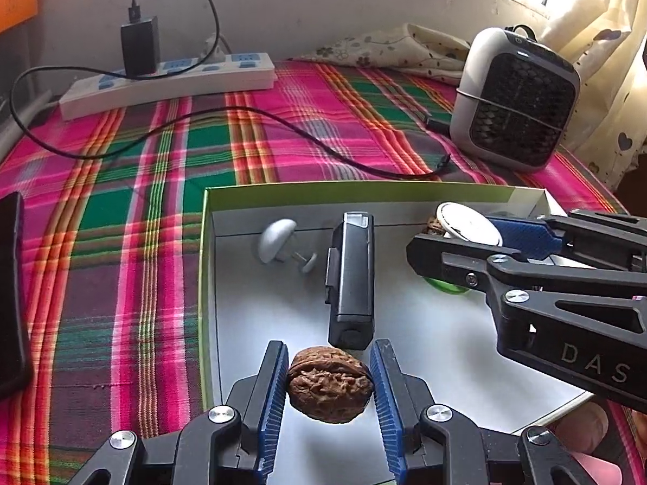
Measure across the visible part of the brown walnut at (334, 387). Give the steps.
Physical size ≈ 2.9 cm
Edges: (289, 367), (368, 403)
Apparent size = √((368 − 289)² + (403 − 367)²) = 87 px
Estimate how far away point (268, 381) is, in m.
0.09
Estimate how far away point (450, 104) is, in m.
0.39
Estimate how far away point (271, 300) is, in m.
0.16
